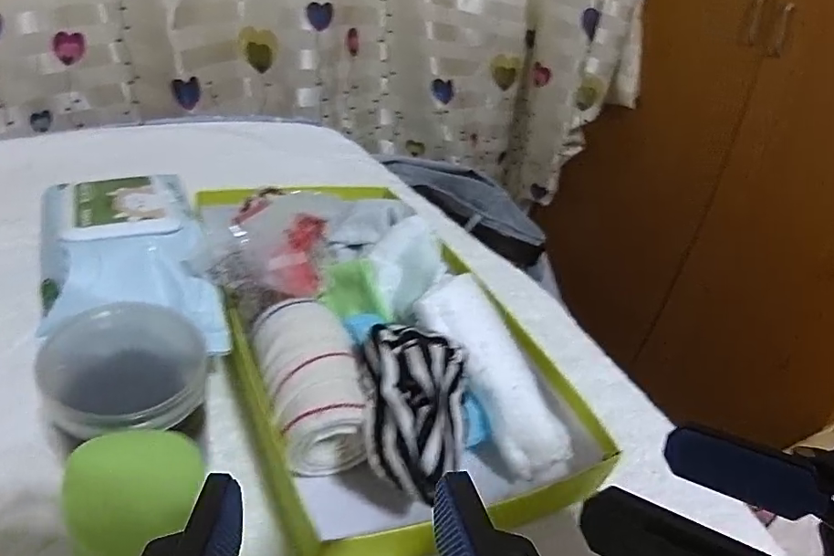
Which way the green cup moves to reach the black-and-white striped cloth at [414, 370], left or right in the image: right.
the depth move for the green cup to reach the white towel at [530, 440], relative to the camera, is farther
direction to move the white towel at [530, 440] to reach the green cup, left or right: left
